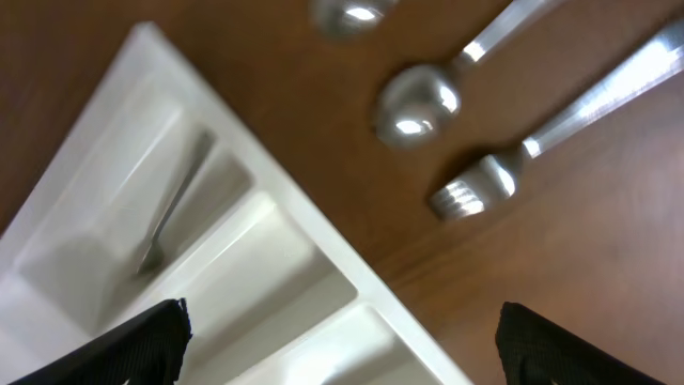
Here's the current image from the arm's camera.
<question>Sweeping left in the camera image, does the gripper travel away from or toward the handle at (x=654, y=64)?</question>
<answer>away from</answer>
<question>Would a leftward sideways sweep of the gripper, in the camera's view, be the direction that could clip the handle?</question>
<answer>no</answer>
